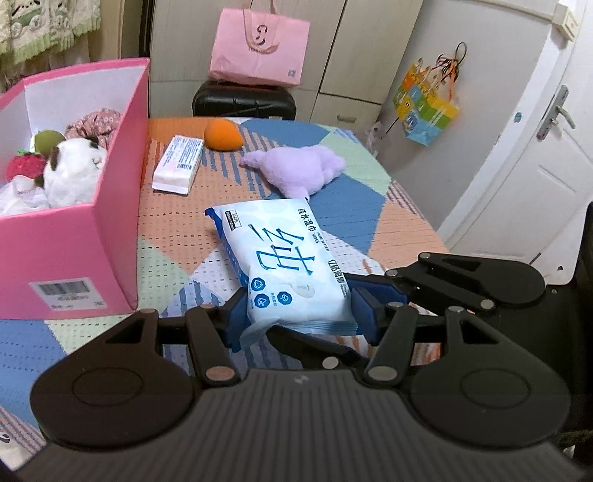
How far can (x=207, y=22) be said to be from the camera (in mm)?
731

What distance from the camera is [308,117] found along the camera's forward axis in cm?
115.6

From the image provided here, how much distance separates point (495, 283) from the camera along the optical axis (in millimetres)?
125

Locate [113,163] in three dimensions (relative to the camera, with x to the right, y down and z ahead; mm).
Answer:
(-109, -38, 133)

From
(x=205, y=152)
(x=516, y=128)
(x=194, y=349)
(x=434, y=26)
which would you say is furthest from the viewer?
(x=434, y=26)

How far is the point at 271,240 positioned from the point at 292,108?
823mm

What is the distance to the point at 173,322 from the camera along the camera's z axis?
8.6 cm

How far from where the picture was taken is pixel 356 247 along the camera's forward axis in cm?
27.7

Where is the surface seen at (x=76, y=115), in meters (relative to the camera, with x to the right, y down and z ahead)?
(-0.305, -0.155, 0.261)

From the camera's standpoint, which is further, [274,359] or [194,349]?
[274,359]

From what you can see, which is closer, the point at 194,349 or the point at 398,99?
the point at 194,349

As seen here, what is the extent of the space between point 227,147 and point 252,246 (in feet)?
0.706

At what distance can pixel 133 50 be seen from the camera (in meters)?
0.846

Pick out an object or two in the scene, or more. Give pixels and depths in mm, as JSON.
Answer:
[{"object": "pink bag", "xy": [259, 45], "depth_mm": 763}, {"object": "black case", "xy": [241, 99], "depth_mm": 812}, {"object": "blue-and-white wet wipes pack", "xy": [293, 259], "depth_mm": 162}, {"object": "white plush", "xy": [70, 171], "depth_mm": 166}, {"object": "pink box", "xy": [74, 237], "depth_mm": 102}, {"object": "white tissue pack", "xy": [180, 163], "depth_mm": 267}]

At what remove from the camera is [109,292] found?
141 millimetres

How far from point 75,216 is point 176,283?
0.116 metres

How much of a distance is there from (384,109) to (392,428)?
4.452 feet

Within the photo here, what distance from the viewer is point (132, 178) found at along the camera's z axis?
205mm
